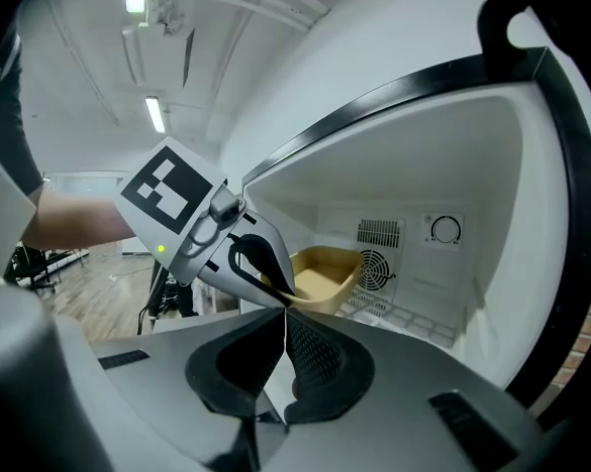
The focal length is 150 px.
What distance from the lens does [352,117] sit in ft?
0.276

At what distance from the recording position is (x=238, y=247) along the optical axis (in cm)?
16.6

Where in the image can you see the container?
(324, 273)

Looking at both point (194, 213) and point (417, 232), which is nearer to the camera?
point (194, 213)

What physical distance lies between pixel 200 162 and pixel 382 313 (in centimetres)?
36.0

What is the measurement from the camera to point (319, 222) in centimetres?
41.4

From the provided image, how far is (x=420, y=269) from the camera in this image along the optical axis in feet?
0.688

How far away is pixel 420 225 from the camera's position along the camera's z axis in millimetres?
212

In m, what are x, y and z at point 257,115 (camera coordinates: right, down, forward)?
(-0.424, -1.349, 1.401)

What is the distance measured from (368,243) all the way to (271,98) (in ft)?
5.264

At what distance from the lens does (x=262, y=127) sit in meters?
1.290

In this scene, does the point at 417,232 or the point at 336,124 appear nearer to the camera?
the point at 336,124

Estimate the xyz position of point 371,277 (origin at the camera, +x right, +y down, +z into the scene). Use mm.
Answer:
(153, 85, 287)

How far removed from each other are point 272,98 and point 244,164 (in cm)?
81.9

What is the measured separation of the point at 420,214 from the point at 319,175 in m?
0.185

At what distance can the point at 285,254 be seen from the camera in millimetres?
178

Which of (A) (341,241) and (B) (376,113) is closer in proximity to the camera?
(B) (376,113)

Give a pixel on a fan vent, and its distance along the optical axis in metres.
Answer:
(375, 267), 0.281 metres

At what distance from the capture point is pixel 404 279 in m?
0.232
